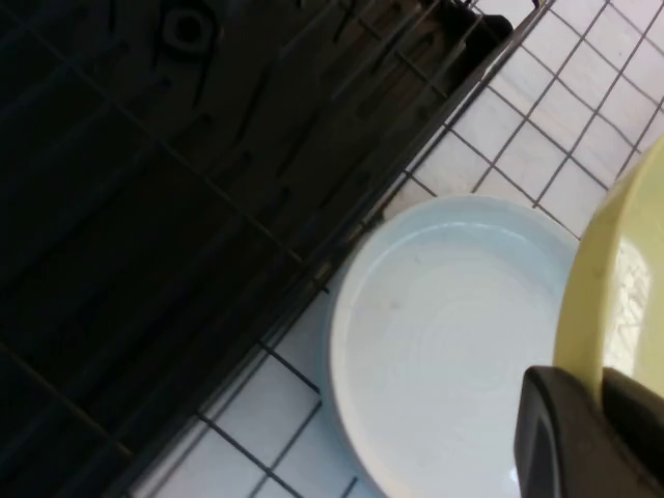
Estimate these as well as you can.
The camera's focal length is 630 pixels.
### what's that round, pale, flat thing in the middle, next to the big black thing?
it's a white plate with a raised rim.

### In terms of distance from the camera, by what margin does the table at (540, 157) exceed the white plate at (447, 342)?
0.079 metres.

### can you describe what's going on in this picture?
a dark gripper is holding a yellow, curved-edged object at the right side of the view. below it a white plate lies on a white tiled surface with dark grid lines. a large black slatted rack or crate fills the left side.

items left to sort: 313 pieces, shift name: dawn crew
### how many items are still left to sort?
313 pieces

### I'd like the distance from the camera to the surface at (20, 458).
0.299 metres.

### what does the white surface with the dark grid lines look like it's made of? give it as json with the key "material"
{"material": "tile"}

